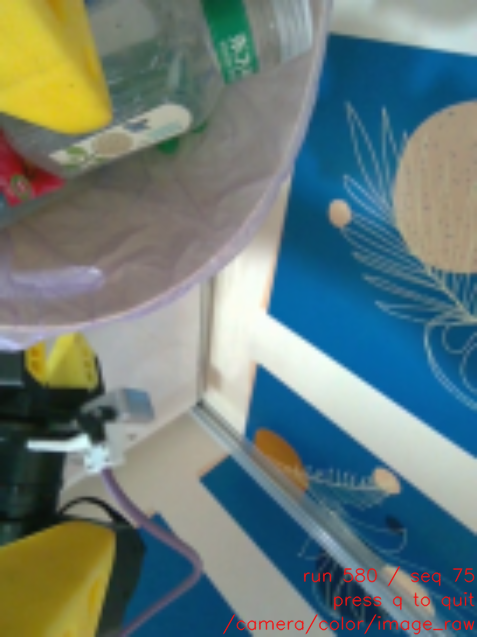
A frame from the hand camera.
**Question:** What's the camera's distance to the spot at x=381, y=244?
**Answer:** 49 cm

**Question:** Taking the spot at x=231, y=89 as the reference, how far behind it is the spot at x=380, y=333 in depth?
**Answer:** 28 cm

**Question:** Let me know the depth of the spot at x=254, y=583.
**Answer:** 74 cm

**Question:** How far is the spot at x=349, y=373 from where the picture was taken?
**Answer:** 62 cm

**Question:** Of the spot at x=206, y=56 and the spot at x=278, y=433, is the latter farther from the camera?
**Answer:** yes

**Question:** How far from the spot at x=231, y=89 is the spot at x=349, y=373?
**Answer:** 46 cm

